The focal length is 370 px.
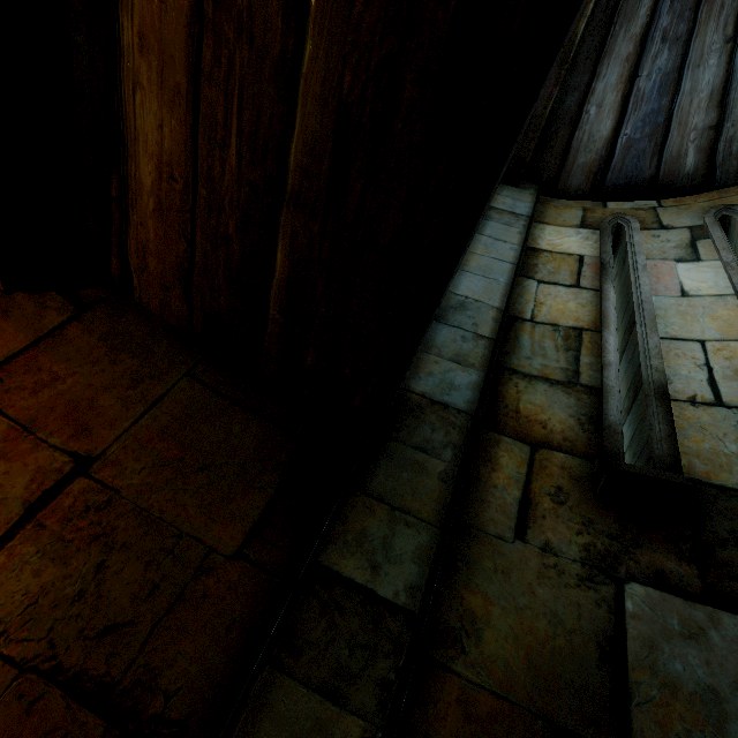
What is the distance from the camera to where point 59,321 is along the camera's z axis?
1.97 m

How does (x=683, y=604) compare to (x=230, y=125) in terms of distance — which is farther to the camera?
(x=683, y=604)

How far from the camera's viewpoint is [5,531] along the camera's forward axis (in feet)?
4.91

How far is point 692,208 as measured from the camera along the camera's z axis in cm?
402

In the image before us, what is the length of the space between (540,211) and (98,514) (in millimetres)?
5063

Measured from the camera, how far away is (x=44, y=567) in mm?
1481

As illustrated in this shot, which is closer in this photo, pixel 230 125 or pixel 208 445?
pixel 230 125

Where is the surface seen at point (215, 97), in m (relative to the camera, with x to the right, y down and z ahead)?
(-0.49, -0.87, 1.18)

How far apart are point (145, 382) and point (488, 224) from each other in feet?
11.5

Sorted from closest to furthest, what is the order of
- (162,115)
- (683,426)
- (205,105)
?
1. (205,105)
2. (162,115)
3. (683,426)

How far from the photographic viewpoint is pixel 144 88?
1.25m

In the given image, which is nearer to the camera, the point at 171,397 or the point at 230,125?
the point at 230,125

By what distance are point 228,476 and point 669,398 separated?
2.65 m

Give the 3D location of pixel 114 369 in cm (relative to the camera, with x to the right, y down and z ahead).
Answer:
(-136, 0, 198)

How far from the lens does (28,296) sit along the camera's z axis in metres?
1.94

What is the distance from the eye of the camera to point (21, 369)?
1.79 metres

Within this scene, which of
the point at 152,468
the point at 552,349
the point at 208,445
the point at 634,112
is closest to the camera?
the point at 152,468

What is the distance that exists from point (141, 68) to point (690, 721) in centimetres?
297

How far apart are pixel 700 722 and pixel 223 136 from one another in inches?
105

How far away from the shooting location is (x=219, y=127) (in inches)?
48.9

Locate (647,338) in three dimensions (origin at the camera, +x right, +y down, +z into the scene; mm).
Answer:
(2049, -225, 2715)

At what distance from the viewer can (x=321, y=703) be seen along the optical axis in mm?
1315

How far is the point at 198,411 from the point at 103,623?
97 centimetres
